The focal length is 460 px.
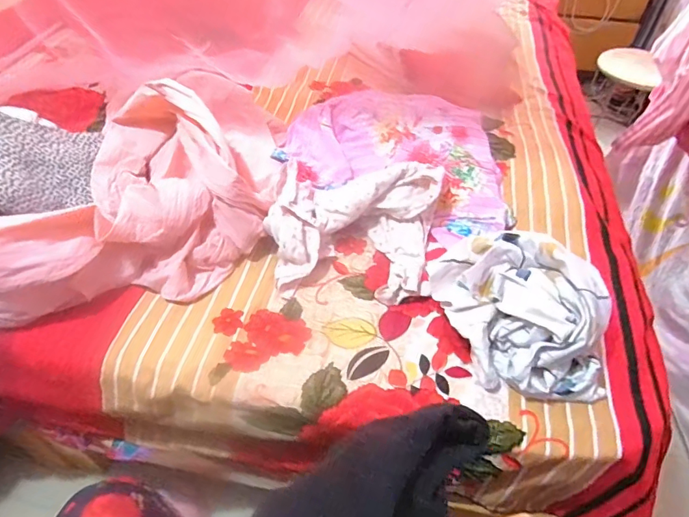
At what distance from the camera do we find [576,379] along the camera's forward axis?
0.522 m

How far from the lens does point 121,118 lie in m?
0.734

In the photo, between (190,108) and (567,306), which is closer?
(567,306)

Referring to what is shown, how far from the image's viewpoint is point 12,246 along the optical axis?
52.2 centimetres

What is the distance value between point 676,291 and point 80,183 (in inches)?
47.42

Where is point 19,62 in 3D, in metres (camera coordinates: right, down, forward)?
(-0.732, -0.440, 1.037)

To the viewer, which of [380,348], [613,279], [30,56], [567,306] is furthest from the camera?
[30,56]

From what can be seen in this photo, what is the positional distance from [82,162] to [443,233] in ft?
1.897

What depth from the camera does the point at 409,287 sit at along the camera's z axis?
60.6cm

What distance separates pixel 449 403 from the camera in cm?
52.8

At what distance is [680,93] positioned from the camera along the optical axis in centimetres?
90.2

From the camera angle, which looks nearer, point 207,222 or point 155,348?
point 155,348

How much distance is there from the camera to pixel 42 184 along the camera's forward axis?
0.679 m

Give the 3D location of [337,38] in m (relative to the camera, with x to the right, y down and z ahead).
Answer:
(-0.015, -0.505, 1.053)

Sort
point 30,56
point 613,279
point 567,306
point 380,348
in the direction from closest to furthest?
point 567,306 < point 380,348 < point 613,279 < point 30,56

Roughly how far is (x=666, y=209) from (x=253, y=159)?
0.975 metres

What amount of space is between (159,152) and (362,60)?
49.0cm

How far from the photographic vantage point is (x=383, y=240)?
0.679m

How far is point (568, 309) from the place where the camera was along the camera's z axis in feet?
1.702

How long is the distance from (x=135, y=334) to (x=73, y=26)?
2.937 feet

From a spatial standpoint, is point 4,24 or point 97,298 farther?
point 4,24

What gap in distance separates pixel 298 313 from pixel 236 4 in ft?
2.539

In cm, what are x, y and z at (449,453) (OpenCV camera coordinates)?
(11.8, 22.0, 51.8)
